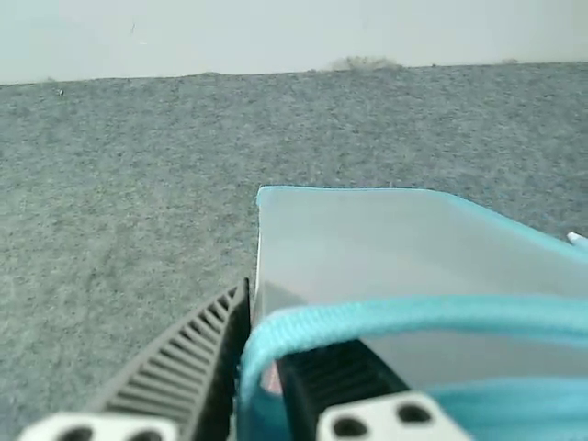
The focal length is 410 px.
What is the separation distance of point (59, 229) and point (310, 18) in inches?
11.39

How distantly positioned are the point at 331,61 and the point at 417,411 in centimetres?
38.0

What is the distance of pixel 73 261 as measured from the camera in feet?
0.868

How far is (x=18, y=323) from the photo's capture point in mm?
239

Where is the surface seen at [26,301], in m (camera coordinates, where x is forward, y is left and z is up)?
(0.248, 0.159, -0.047)

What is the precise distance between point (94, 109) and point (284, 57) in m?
0.184

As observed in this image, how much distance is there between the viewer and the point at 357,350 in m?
0.097

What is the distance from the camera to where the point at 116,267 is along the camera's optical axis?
258 mm

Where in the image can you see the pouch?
(386,249)

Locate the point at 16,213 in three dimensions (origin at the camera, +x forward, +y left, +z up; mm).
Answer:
(296, 196, 7)

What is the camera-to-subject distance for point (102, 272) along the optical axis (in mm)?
257

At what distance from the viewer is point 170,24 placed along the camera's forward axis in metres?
0.405

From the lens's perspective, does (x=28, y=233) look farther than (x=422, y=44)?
No

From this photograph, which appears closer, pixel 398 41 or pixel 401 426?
pixel 401 426

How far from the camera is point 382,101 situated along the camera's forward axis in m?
0.351

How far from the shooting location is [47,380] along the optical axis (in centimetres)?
21.7

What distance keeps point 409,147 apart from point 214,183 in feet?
0.489

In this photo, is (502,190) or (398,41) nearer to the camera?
(502,190)
